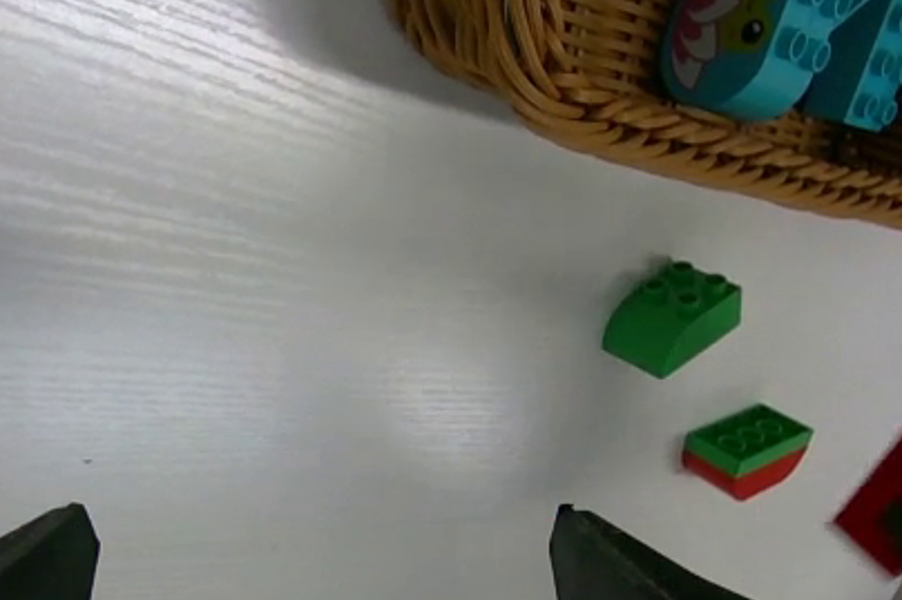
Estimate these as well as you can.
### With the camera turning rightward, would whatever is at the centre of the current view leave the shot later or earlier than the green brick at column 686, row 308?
earlier

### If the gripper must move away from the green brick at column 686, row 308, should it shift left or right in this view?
left

